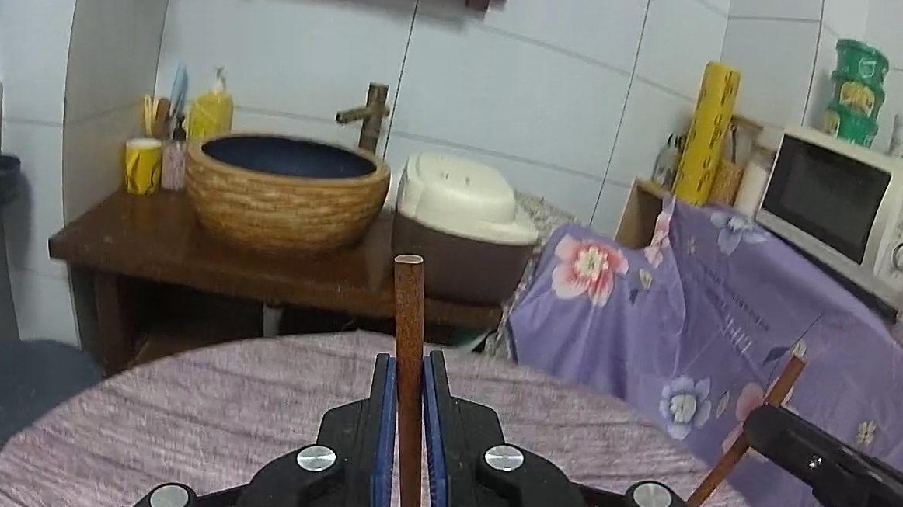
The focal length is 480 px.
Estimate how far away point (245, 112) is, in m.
1.047
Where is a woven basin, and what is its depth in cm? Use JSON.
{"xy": [289, 191], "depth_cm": 69.6}
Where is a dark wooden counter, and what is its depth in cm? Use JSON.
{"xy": [192, 253], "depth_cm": 71.8}
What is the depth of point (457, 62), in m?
1.061
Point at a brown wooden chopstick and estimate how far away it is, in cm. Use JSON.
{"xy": [407, 346], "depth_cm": 11.3}
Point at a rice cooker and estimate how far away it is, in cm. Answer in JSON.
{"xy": [460, 222], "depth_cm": 68.3}
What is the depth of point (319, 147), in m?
0.992
